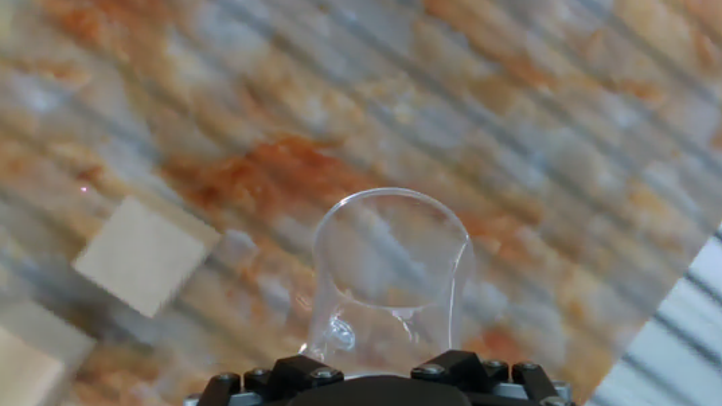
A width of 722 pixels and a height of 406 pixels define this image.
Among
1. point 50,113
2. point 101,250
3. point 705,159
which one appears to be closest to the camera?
point 101,250

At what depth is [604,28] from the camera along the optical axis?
47.7 cm

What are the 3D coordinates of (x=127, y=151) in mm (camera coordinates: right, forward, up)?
(-173, 457, 38)

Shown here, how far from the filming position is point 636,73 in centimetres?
48.1

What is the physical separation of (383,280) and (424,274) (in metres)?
0.03

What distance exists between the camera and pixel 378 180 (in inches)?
18.53

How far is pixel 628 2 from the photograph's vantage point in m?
0.48

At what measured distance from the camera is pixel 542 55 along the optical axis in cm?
47.5

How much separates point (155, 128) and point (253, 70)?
0.277 ft

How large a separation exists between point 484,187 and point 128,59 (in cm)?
28.5

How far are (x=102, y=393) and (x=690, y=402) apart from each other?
46.9 cm

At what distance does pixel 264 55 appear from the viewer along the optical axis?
461 millimetres

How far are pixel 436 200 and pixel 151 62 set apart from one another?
23.7cm

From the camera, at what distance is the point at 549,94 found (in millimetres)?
477

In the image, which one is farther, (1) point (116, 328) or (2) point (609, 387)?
(2) point (609, 387)

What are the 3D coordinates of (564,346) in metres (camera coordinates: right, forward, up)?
(0.164, 0.486, -0.116)

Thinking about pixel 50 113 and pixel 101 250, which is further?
pixel 50 113

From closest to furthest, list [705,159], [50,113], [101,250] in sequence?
[101,250] < [50,113] < [705,159]

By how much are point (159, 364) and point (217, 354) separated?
0.141 feet

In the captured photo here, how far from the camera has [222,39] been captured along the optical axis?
458mm

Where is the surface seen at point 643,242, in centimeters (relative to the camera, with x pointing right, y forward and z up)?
(23.0, 48.8, -3.2)

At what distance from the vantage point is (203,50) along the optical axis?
45.8 centimetres
